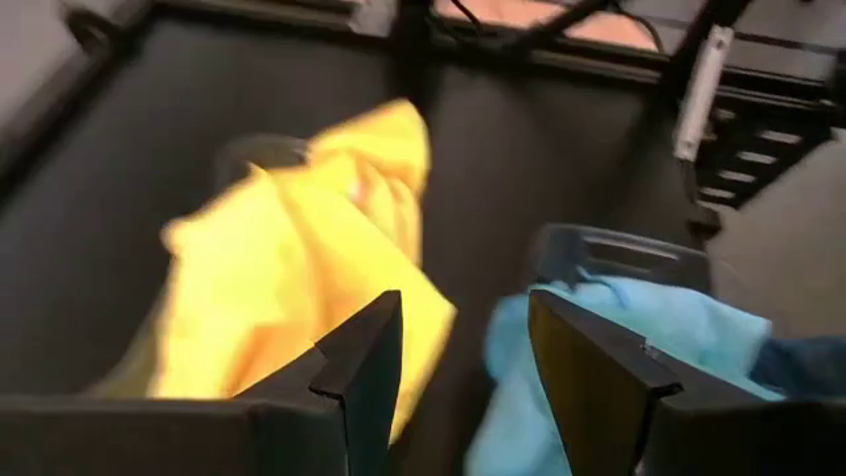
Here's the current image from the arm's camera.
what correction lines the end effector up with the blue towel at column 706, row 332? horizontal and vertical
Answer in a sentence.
Jog 18.2 cm right and 10.3 cm down.
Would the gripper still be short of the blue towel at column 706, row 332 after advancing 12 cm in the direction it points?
Yes
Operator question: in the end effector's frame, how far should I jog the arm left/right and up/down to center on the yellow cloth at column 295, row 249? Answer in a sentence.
Move the gripper 9.2 cm left and 3.9 cm down.
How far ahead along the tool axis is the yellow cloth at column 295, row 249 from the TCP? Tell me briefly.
Looks like 15.1 cm.
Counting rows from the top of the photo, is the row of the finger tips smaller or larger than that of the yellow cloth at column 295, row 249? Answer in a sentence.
The row number is larger for the finger tips.
